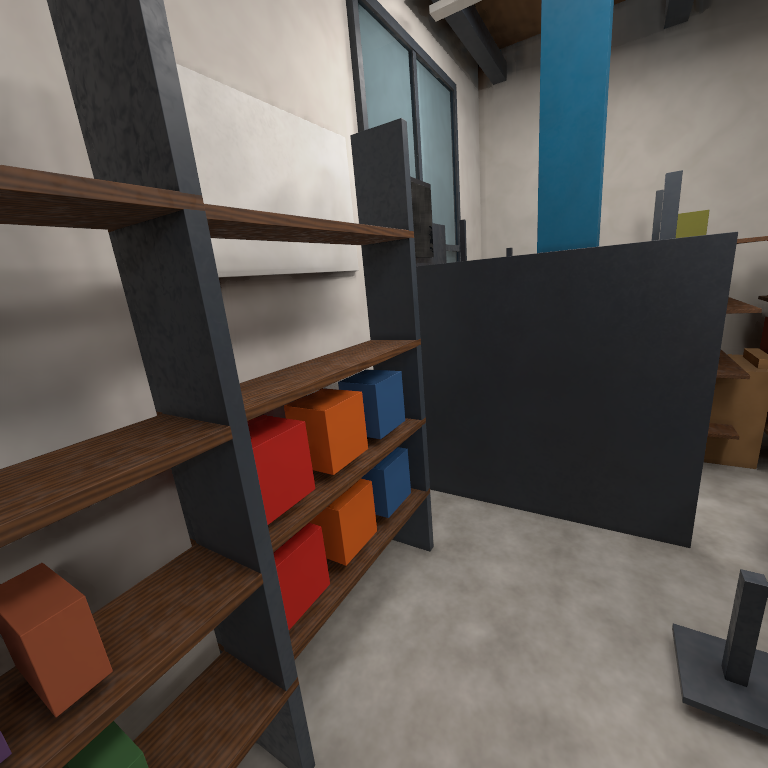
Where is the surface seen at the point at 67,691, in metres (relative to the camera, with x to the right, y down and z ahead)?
(-0.679, 0.660, 0.808)

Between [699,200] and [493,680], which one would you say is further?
[699,200]

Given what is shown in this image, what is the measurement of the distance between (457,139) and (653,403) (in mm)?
3171

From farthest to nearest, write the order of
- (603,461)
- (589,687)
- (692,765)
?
(603,461) > (589,687) > (692,765)

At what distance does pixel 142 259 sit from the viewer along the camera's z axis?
1.049m

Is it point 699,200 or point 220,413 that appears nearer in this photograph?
point 220,413

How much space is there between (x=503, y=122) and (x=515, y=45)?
0.716 meters

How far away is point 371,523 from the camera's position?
195.5 centimetres

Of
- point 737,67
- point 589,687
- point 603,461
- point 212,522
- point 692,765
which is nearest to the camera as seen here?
point 212,522

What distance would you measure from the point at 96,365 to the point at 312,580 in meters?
1.164

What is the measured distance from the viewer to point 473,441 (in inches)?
117.77

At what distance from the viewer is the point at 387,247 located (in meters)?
2.129

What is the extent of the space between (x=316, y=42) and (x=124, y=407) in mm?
2224

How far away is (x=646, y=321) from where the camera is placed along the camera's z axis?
2.201m

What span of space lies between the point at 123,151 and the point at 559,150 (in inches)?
89.96

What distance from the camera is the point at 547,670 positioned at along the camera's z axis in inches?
69.47

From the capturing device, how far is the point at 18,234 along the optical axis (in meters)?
1.128

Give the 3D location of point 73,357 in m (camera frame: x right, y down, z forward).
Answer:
(-1.040, -0.089, 1.262)

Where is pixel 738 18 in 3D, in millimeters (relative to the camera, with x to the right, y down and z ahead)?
(3085, -3181, 3279)

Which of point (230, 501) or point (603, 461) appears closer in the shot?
point (230, 501)

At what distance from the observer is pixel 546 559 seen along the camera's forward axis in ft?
7.970

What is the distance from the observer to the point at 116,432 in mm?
1089

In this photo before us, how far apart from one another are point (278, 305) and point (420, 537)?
1786mm
